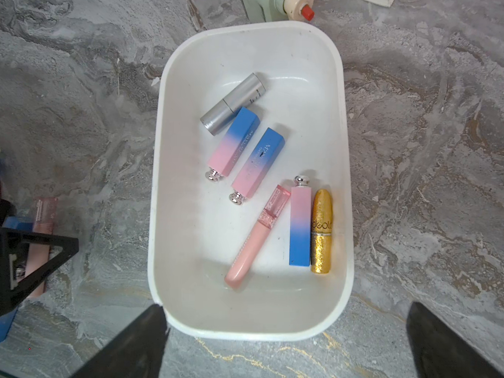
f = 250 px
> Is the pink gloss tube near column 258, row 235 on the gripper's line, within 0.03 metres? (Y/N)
N
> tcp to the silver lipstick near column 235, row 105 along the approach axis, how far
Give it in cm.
20.8 centimetres
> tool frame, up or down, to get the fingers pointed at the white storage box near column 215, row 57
up
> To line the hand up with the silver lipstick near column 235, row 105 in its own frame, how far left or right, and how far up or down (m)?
0.061 metres left, then 0.032 metres up
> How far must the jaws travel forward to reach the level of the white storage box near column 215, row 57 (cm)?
21.6 centimetres
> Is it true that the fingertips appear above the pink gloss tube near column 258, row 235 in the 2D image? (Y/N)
N
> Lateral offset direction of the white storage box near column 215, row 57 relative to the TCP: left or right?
left
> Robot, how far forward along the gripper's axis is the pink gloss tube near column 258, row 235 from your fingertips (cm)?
13.5 centimetres
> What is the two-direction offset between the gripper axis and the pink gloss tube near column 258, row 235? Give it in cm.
3.3 centimetres left, then 7.2 centimetres down
